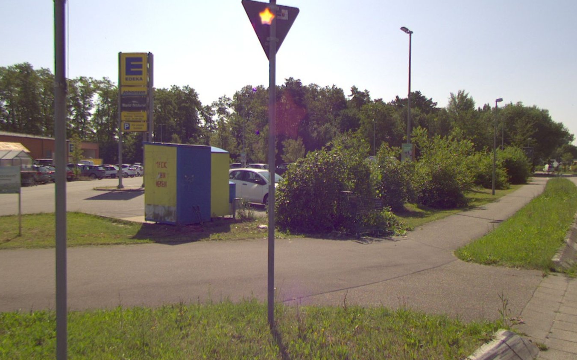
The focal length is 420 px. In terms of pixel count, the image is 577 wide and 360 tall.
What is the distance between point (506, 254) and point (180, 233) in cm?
685

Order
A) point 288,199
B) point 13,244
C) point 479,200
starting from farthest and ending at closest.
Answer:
point 479,200, point 288,199, point 13,244

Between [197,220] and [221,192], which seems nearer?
[197,220]

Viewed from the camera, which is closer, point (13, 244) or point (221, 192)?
point (13, 244)

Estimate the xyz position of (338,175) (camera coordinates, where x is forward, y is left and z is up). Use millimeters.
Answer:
(12035, -1393, 138)

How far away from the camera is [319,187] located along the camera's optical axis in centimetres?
1151

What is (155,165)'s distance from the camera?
11121mm

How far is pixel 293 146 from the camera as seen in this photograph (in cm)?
5381

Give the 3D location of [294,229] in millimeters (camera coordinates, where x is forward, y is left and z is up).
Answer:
(11569, -131, -1296)

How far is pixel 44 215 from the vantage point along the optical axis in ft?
40.6

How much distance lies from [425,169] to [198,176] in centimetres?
1357

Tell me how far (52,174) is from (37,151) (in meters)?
35.2

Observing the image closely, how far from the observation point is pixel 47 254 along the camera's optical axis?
740 cm

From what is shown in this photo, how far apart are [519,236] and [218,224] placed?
722 cm

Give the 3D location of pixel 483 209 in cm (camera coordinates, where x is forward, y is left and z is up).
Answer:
(1814, -799, -117)

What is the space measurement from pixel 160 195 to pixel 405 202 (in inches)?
419

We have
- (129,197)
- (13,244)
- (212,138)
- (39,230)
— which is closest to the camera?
(13,244)

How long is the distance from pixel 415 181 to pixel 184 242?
12900mm

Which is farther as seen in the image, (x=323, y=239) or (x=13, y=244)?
(x=323, y=239)

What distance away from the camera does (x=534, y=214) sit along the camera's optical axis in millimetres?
13638

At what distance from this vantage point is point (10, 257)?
23.1 ft

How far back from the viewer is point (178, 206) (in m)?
10.7

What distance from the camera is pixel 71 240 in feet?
29.0
